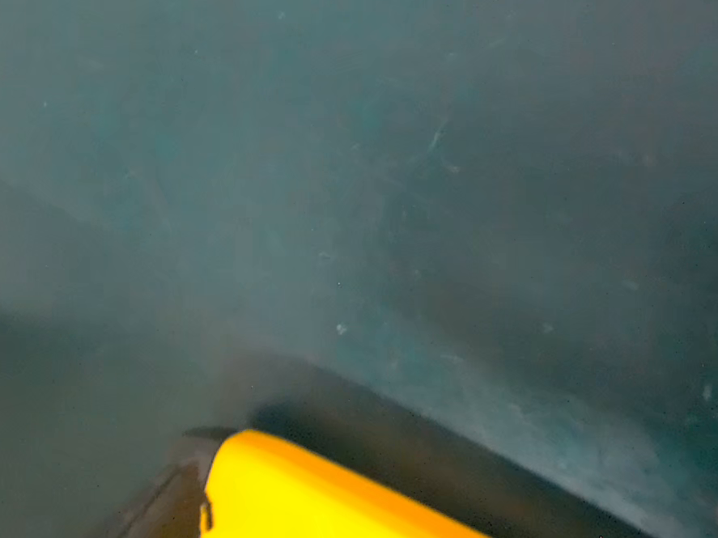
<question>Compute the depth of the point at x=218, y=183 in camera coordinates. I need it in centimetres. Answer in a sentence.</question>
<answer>The distance from the camera to the point at x=218, y=183 is 16.7 centimetres.</answer>
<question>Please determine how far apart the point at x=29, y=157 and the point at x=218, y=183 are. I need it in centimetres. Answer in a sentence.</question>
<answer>The straight-line distance between the point at x=29, y=157 and the point at x=218, y=183 is 9.5 centimetres.</answer>
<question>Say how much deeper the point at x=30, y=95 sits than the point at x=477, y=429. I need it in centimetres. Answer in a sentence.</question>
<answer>The camera's distance to the point at x=30, y=95 is greater than its distance to the point at x=477, y=429 by 9.7 centimetres.</answer>
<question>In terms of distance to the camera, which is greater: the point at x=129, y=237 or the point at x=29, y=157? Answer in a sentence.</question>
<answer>Between the point at x=129, y=237 and the point at x=29, y=157, the one lying at greater depth is the point at x=29, y=157.</answer>
